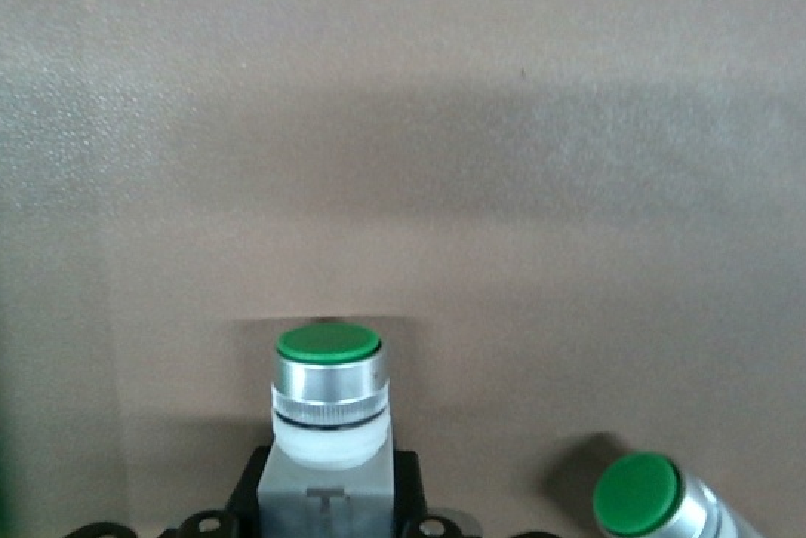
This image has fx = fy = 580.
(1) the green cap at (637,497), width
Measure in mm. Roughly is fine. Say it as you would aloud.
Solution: Twenty-four millimetres.
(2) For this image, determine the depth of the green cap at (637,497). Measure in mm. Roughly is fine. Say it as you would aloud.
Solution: One hundred forty-nine millimetres.
